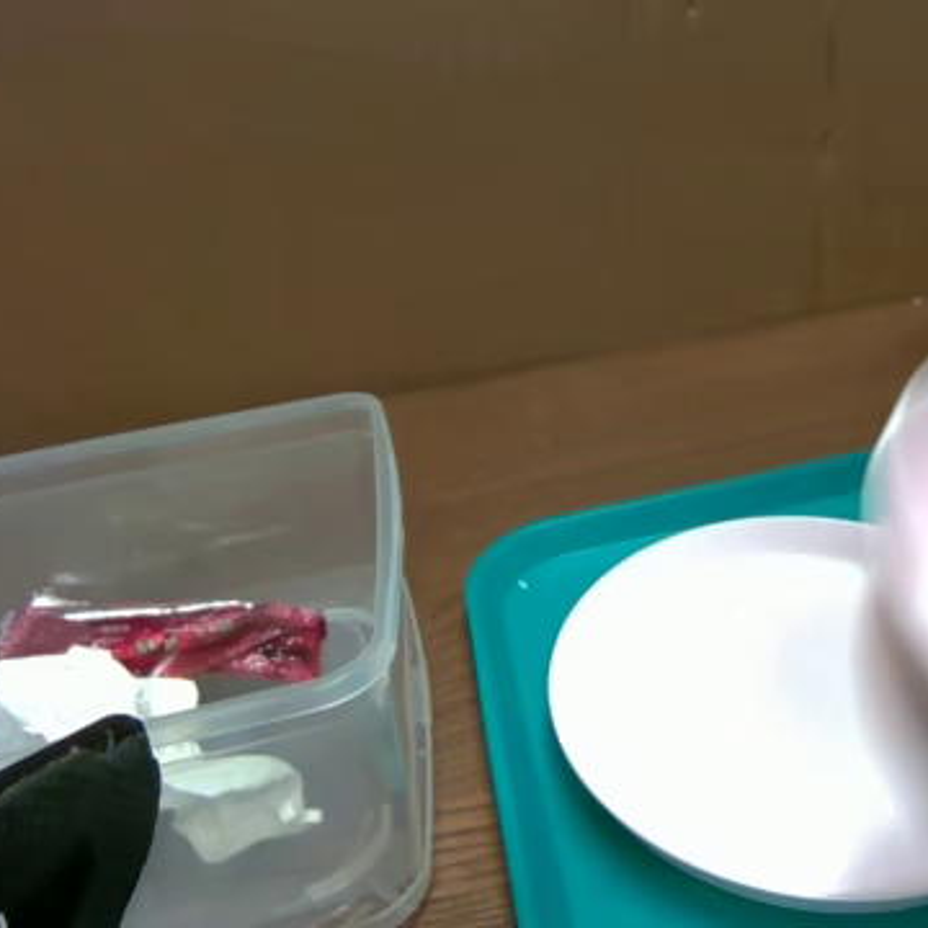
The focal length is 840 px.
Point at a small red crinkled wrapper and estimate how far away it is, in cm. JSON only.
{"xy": [230, 635], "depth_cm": 32.9}
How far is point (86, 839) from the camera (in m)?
0.082
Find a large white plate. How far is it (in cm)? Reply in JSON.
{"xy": [751, 746], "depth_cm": 29.7}
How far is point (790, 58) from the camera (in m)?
0.551
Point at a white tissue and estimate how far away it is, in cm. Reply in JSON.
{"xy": [235, 802], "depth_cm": 21.6}
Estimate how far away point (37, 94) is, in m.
0.479
